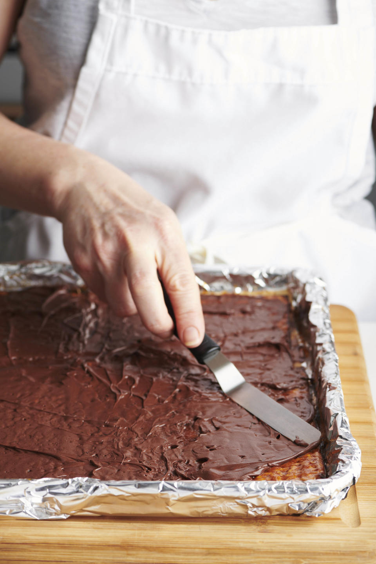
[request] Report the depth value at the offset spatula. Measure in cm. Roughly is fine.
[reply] 58 centimeters
